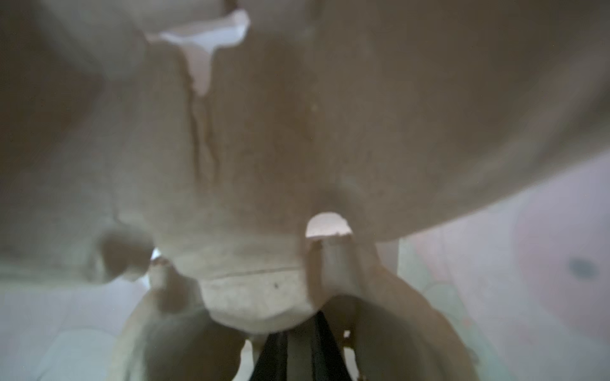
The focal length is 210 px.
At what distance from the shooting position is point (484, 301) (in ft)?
0.385

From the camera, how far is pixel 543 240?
0.121 metres

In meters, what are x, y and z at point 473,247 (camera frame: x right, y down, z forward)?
(0.101, 0.025, 0.123)

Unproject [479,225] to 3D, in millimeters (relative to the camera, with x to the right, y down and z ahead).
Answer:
(105, 13, 124)

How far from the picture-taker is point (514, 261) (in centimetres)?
12.0

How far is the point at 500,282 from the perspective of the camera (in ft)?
0.388

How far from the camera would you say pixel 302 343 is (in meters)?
0.080

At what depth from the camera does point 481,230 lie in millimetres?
124

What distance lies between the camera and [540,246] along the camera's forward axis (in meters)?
0.120

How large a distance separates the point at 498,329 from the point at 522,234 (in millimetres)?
51

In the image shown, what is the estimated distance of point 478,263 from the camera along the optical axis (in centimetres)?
12.1

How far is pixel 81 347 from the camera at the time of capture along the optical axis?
127mm

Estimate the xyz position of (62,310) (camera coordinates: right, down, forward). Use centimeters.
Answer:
(-14.6, 6.2, 13.1)

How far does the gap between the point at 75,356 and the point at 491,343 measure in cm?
23.7
